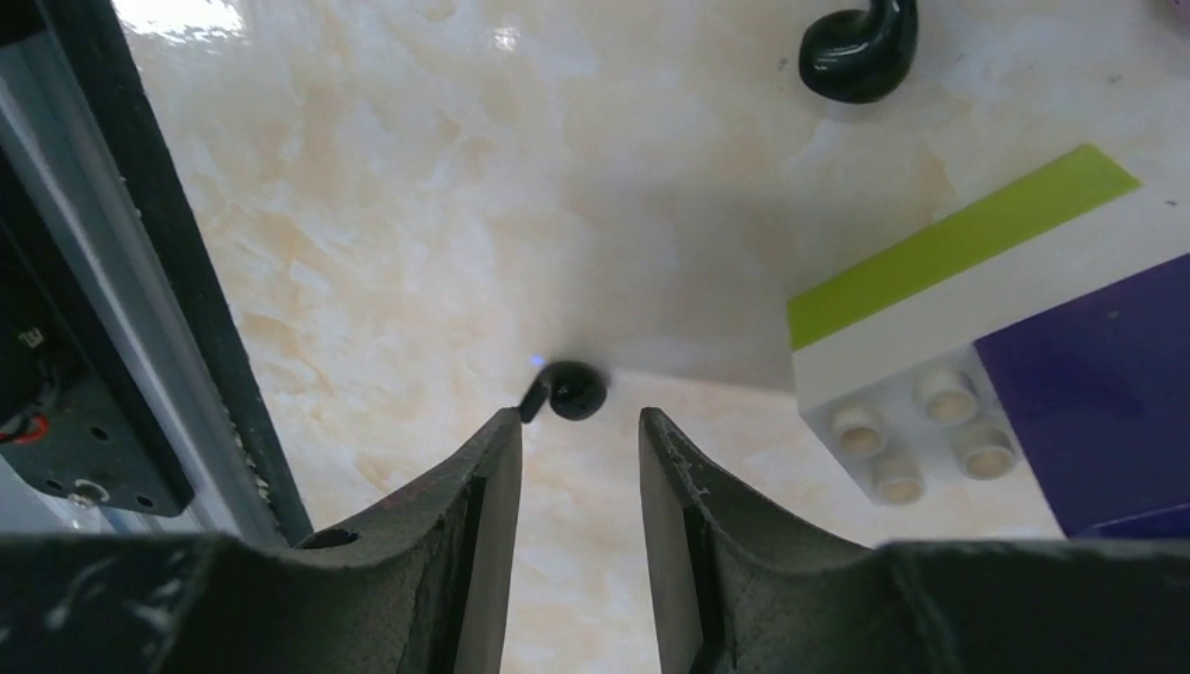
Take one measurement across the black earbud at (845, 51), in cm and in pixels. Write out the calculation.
Physical size ≈ 1.8 cm
Endpoints: (800, 51), (914, 51)
Size in pixels = 914 - 800 = 114 px
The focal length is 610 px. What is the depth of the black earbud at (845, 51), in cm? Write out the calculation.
Distance from the camera = focal length * physical size / size in pixels = 610 * 1.8 / 114 = 9.6 cm
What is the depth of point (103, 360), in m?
0.197
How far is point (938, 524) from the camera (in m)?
0.182
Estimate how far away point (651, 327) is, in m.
0.156
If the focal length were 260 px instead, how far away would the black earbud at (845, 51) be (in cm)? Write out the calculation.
Distance from the camera = focal length * physical size / size in pixels = 260 * 1.8 / 114 = 4.1 cm
